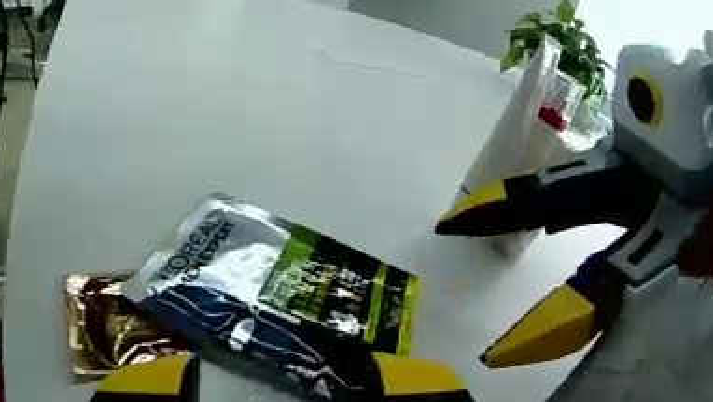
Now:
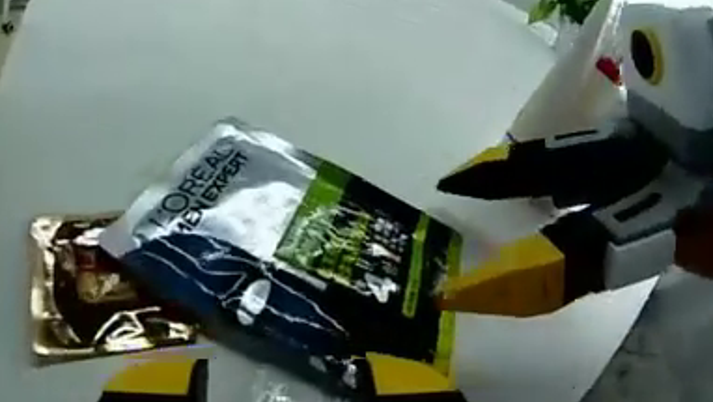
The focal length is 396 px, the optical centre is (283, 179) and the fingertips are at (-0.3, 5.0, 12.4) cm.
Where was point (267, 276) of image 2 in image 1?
[253, 315]
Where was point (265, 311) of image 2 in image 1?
[251, 341]
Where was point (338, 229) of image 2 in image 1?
[309, 278]
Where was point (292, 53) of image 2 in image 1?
[270, 131]
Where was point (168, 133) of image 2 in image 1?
[169, 207]
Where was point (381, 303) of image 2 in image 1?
[345, 333]
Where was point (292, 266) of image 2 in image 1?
[271, 307]
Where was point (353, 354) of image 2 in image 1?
[321, 369]
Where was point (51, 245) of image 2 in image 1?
[82, 295]
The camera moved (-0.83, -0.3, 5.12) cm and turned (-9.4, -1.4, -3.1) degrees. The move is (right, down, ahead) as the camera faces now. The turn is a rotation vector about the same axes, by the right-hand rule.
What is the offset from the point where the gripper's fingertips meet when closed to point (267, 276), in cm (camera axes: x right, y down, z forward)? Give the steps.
Same point in image 1: (253, 315)
Lens distortion: too large to triangulate
Depth ≈ 16.4 cm
Right of the camera = (x − centre x) × depth / focal length = (267 − 283) × 16.4 / 396 = -0.7 cm
Down from the camera = (y − centre y) × depth / focal length = (276 − 179) × 16.4 / 396 = 4.0 cm
Offset = (right, down, depth) − fingertips = (-0.7, 4.0, 16.4) − (-0.3, 5.0, 12.4) = (-0.4, -1.0, 4.0) cm
If I closed now, would that point be between the fingertips? no
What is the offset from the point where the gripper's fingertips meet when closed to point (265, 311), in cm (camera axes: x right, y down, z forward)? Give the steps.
Same point in image 1: (251, 341)
Lens distortion: too large to triangulate
Depth ≈ 15.1 cm
Right of the camera ≈ -0.7 cm
Down from the camera ≈ 5.2 cm
Offset = (right, down, depth) − fingertips = (-0.7, 5.2, 15.1) − (-0.3, 5.0, 12.4) = (-0.4, 0.2, 2.7) cm
If I closed now, would that point be between the fingertips? no
